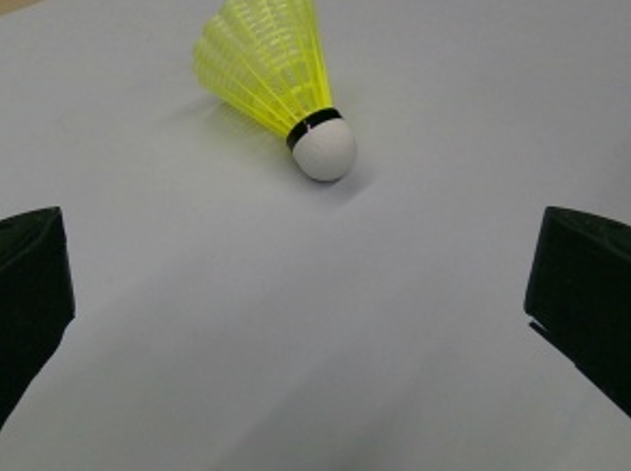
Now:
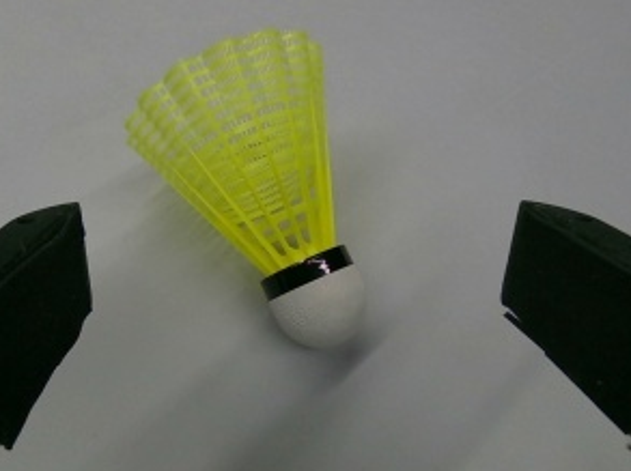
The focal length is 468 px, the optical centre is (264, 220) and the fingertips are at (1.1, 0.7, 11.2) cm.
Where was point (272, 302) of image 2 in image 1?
[293, 150]
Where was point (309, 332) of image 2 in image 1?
[316, 163]
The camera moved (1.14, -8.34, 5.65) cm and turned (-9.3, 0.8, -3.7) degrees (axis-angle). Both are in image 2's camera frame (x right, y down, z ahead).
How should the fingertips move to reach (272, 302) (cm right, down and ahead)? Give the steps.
In image 1: (293, 150)
Lens distortion: small
Corrected for the turn = (293, 150) rotated by (9.3, -0.8, 3.7) degrees = (295, 72)
Disparity in y = 72 - 302 = -230 px
Pixels from centre = 72 - 220 = -148 px
Depth = (focal length * move down - pixels from centre * move ahead) / disparity = (468 * (-8.34) - (-148) * 5.65) / (-230) = (-3903.12 - (-836.2)) / (-230) = -3066.92 / (-230) = 13.3 cm
Right of the camera = (x - centre x) * depth / focal length = (272 - 264) * 13.3 / 468 = 0.2 cm
Down from the camera = (y - centre y) * depth / focal length = (302 - 220) * 13.3 / 468 = 2.3 cm
Offset = (right, down, depth) - fingertips = (0.2, 2.3, 13.3) - (1.1, 0.7, 11.2) = (-0.9, 1.6, 2.1) cm
Between the fingers? no
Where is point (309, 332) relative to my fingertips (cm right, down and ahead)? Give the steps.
In image 1: (316, 163)
Lens distortion: small
Corrected for the turn = (316, 163) rotated by (9.3, -0.8, 3.7) degrees = (317, 87)
Disparity in y = 87 - 332 = -245 px
Pixels from centre = 87 - 220 = -133 px
Depth = (focal length * move down - pixels from centre * move ahead) / disparity = (468 * (-8.34) - (-133) * 5.65) / (-245) = (-3903.12 - (-751.45)) / (-245) = -3151.67 / (-245) = 12.9 cm
Right of the camera = (x - centre x) * depth / focal length = (309 - 264) * 12.9 / 468 = 1.2 cm
Down from the camera = (y - centre y) * depth / focal length = (332 - 220) * 12.9 / 468 = 3.1 cm
Offset = (right, down, depth) - fingertips = (1.2, 3.1, 12.9) - (1.1, 0.7, 11.2) = (0.1, 2.4, 1.7) cm
Between the fingers? no
